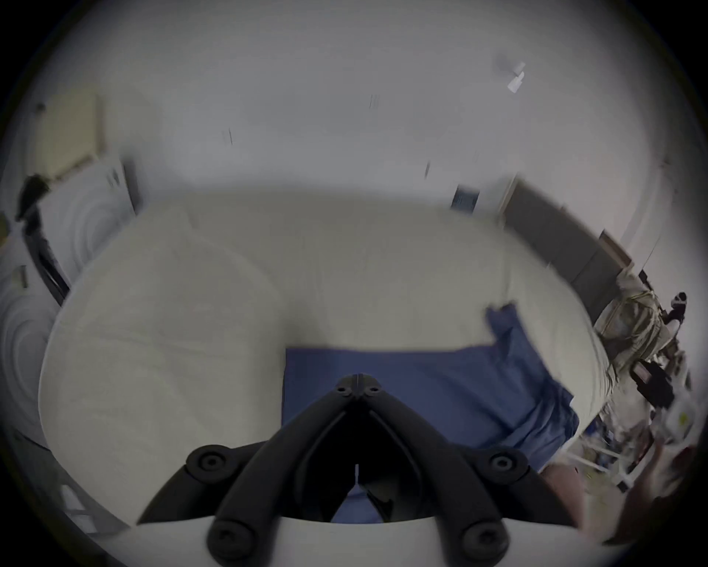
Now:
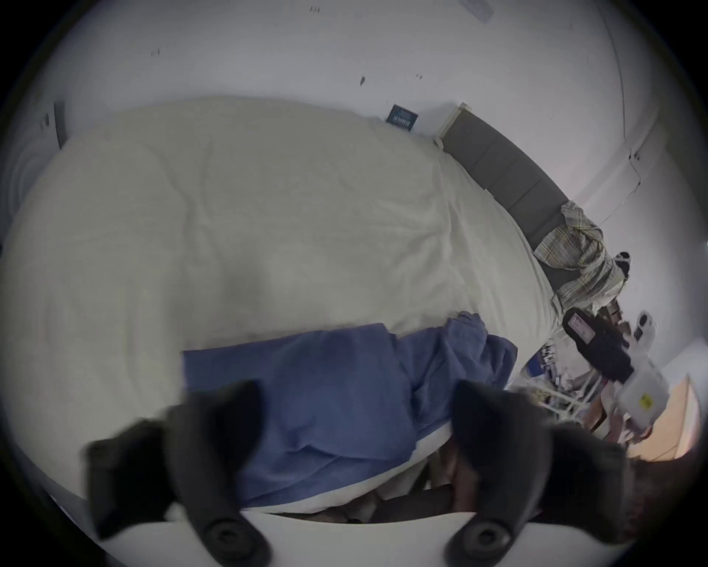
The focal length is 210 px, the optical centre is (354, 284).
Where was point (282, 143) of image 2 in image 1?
[379, 259]
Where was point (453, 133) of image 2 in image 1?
[512, 206]
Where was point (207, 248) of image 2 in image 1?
hidden
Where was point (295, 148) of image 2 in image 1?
[393, 267]
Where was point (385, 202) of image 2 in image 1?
[475, 322]
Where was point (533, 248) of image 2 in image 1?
[593, 322]
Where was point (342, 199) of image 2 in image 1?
[443, 330]
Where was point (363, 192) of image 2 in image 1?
[457, 316]
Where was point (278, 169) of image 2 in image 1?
[386, 299]
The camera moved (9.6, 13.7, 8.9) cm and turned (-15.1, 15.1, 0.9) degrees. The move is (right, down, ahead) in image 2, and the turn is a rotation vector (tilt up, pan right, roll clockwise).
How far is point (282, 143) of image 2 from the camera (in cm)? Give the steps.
In image 1: (379, 259)
Lens distortion: too large to triangulate
Depth by eye ≈ 41.0 cm
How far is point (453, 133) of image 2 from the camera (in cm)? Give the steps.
In image 1: (512, 206)
Lens distortion: too large to triangulate
Depth by eye ≈ 92.9 cm
